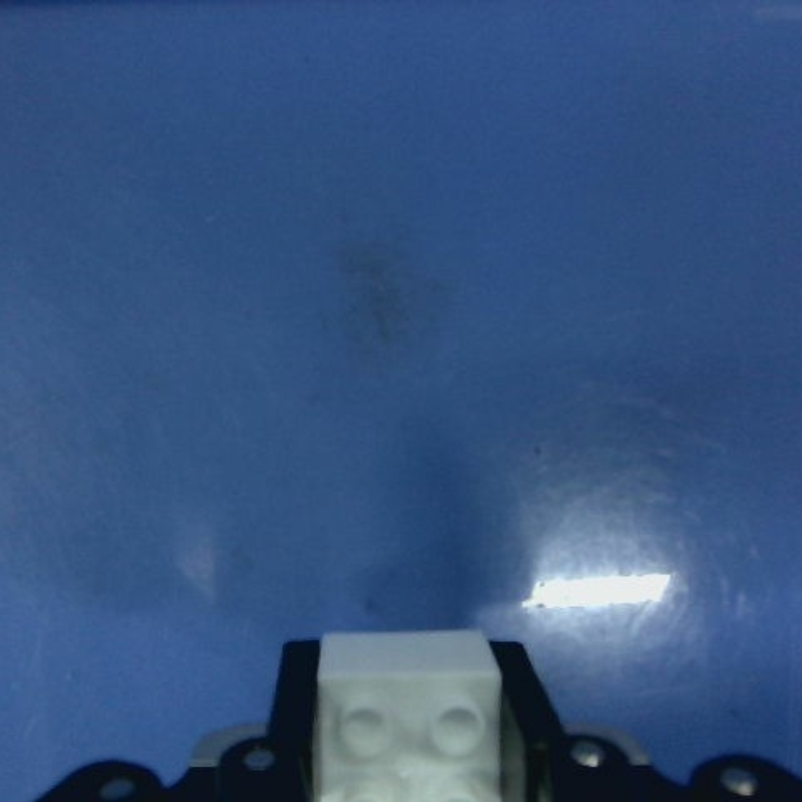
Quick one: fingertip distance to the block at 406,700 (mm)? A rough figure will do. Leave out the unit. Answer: 30
